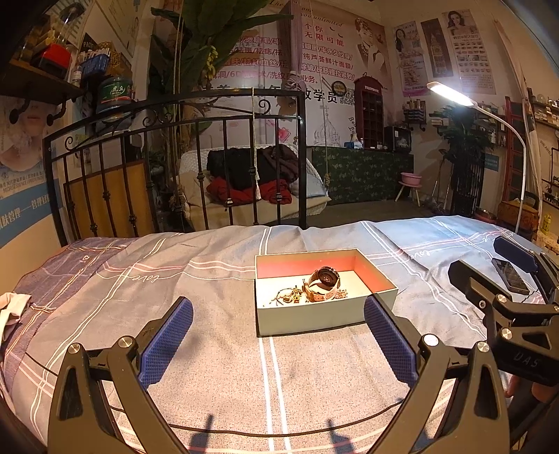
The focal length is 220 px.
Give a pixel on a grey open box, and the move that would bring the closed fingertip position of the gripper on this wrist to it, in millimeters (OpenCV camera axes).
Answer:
[307,320], offset (37, 72, 125)

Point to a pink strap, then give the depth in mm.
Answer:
(322, 283), 368 mm

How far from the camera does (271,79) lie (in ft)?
7.200

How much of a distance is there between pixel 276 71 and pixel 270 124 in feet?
2.511

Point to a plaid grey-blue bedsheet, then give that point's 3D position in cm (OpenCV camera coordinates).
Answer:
(210, 366), at (-7.8, 14.8, 20.1)

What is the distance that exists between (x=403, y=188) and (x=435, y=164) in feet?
2.149

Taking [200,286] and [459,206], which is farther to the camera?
[459,206]

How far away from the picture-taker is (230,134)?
2269 mm

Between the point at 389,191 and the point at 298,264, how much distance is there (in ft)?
9.584

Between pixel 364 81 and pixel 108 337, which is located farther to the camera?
pixel 364 81

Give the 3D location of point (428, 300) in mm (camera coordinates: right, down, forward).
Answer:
(252, 110, 287)

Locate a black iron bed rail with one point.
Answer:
(174, 167)

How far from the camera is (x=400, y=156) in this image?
268.2 cm

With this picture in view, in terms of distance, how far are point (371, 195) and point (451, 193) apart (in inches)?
46.49

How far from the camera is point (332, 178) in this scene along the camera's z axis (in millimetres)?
2473

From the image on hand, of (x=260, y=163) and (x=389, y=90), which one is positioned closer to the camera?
(x=260, y=163)

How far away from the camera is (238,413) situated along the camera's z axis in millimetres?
146

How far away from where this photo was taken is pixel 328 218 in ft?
7.103

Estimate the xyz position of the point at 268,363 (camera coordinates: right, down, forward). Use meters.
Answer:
(-0.012, 0.145, 0.213)

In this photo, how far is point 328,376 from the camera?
0.191m

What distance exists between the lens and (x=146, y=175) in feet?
2.449
